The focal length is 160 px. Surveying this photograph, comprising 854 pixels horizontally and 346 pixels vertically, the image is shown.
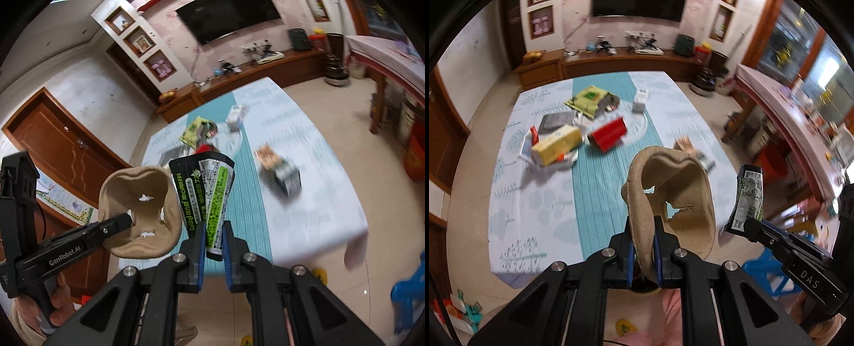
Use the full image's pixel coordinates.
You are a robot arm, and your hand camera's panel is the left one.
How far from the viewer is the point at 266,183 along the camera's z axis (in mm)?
326

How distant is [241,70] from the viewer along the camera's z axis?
1519 mm

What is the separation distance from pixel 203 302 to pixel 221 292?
152mm

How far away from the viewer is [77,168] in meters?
1.623

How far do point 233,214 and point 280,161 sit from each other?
141 millimetres

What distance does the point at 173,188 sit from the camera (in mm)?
162

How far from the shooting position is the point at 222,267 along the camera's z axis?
278 mm

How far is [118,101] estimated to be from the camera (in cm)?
234.6

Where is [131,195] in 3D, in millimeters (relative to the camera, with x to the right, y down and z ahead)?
(-96, 15, 176)

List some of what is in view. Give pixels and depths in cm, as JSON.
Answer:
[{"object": "glossy black-and-green pouch", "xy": [206, 196], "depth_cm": 11.7}]

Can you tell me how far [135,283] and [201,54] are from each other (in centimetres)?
222.1

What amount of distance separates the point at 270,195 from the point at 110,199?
0.275 metres

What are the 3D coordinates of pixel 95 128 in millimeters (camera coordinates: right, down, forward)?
(-1776, -827, 1881)

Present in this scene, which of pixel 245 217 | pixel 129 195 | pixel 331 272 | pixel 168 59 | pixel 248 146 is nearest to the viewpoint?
pixel 129 195

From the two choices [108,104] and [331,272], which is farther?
[108,104]

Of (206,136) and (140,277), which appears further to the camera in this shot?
(206,136)

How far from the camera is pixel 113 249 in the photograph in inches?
5.32

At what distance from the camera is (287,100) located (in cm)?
42.8
